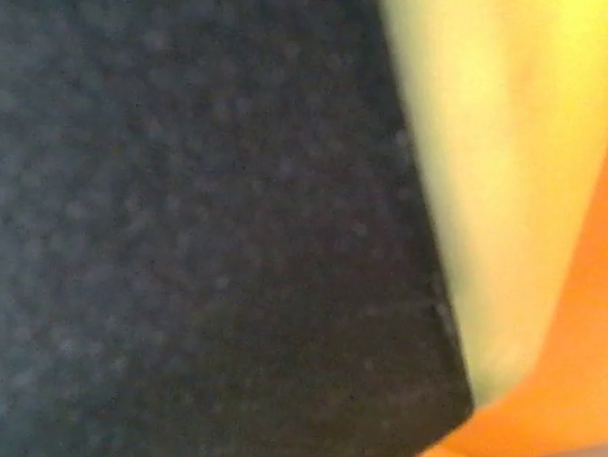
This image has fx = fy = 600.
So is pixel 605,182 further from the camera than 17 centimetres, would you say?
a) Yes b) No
b
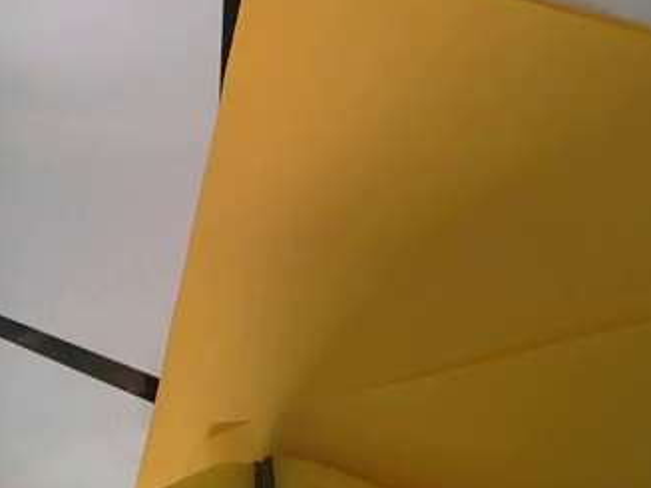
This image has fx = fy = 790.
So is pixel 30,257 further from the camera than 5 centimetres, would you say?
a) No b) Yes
b
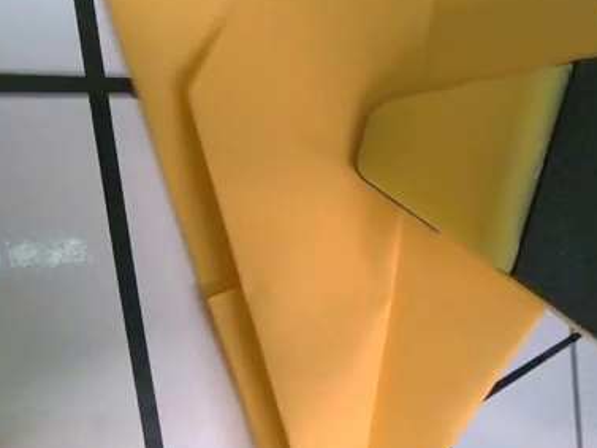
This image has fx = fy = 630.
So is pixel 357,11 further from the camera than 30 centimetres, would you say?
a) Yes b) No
b
